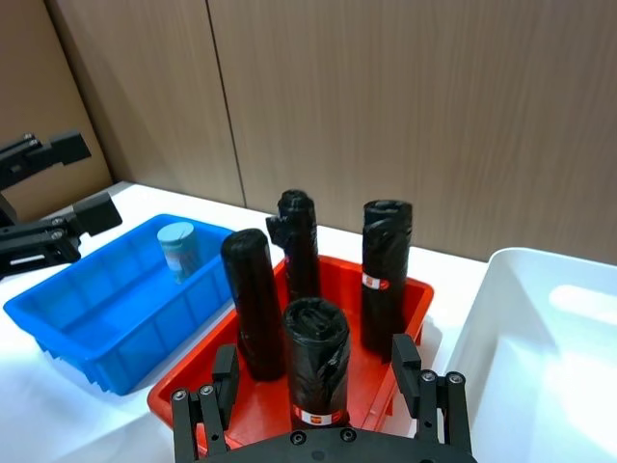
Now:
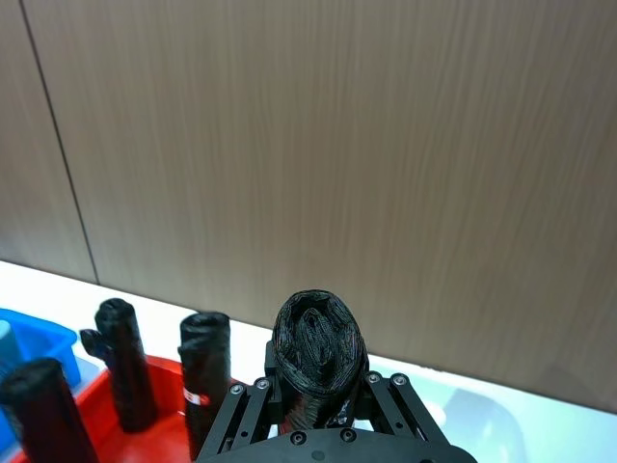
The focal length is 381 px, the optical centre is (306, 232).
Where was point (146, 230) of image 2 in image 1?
[296, 149]
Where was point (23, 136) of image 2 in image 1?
[187, 66]
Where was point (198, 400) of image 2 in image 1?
[377, 285]
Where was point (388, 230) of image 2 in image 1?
[574, 125]
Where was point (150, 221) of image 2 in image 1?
[301, 139]
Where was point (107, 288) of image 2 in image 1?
[253, 211]
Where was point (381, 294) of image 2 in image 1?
[554, 204]
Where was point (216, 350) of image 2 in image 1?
[401, 233]
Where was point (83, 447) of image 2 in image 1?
[278, 314]
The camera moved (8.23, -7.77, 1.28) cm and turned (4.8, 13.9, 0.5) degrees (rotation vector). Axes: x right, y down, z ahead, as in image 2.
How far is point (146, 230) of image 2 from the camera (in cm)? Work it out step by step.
In image 1: (296, 149)
Lens distortion: small
Corrected for the turn = (296, 149) rotated by (-4.8, -13.9, -0.5) degrees = (201, 180)
Parallax in x = 201 - 146 = 55 px
Pixels from centre = 201 - 306 = -105 px
Depth = (focal length × move right - pixels from centre × move ahead) / parallax = (381 × 8.23 - (-105) × 1.28) / 55 = (3135.63 - (-134.4)) / 55 = 3270.03 / 55 = 59.5 cm
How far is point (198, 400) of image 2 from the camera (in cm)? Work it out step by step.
In image 1: (377, 285)
Lens distortion: small
Corrected for the turn = (377, 285) rotated by (-4.8, -13.9, -0.5) degrees = (285, 317)
Parallax in x = 285 - 198 = 87 px
Pixels from centre = 285 - 306 = -21 px
Depth = (focal length × move right - pixels from centre × move ahead) / parallax = (381 × 8.23 - (-21) × 1.28) / 87 = (3135.63 - (-26.88)) / 87 = 3162.51 / 87 = 36.4 cm
